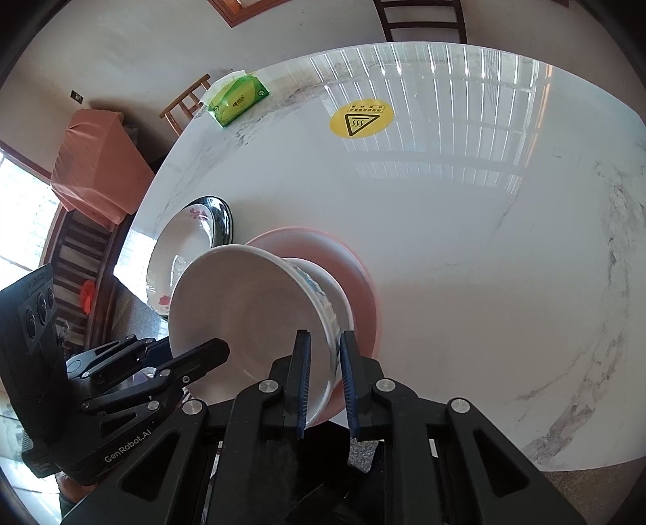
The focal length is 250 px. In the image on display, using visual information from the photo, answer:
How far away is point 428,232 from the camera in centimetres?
22.2

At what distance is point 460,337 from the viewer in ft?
0.606

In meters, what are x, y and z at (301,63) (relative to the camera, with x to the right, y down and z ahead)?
(-0.048, -0.518, 0.444)

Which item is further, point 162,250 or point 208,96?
point 208,96

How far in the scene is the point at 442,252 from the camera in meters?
0.212

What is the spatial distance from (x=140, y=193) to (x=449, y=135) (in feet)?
7.809

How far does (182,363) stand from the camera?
0.121 meters

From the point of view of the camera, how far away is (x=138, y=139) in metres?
1.692

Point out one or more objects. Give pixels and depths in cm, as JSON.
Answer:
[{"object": "pink plate", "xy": [355, 275], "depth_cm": 15.9}, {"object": "green tissue pack", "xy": [238, 99], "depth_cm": 41.6}, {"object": "white rose-patterned plate", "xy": [182, 250], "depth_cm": 34.9}, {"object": "yellow hot-surface sticker", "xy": [361, 119], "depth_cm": 30.0}]

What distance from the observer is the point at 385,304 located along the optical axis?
0.220 meters

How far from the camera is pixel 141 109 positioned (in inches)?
50.90

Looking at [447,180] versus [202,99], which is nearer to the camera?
[447,180]

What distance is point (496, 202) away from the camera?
0.653 feet

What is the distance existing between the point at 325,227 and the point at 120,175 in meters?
2.215

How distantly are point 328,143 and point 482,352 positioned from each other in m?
0.309

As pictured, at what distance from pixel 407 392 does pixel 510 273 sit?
0.182m

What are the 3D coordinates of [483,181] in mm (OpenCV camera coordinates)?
(173, -99, 210)

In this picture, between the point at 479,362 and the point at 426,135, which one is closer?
the point at 479,362
